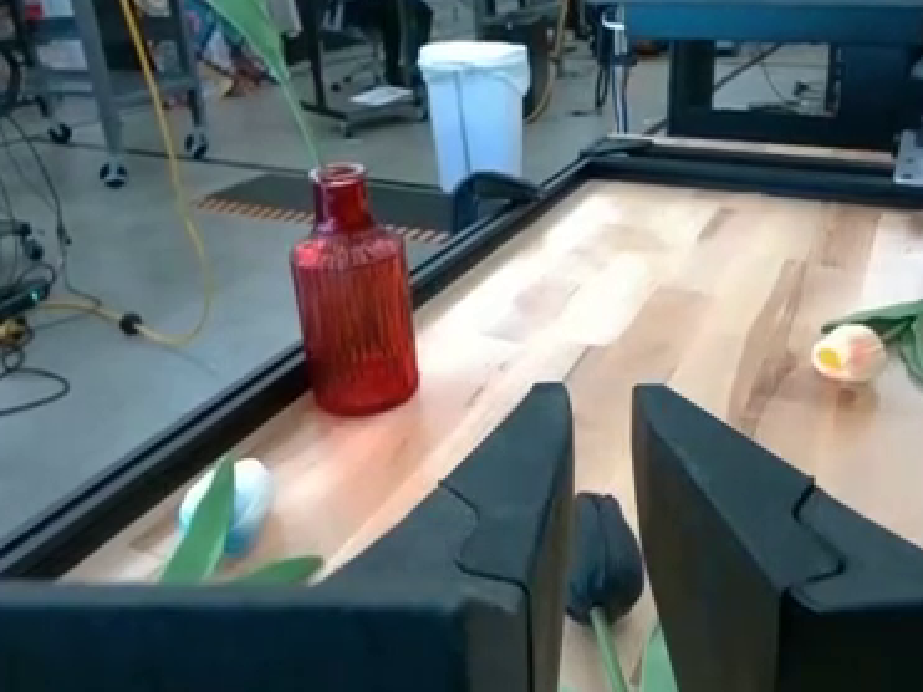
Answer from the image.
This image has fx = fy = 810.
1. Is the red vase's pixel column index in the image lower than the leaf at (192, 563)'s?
no
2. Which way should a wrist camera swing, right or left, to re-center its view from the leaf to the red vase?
right
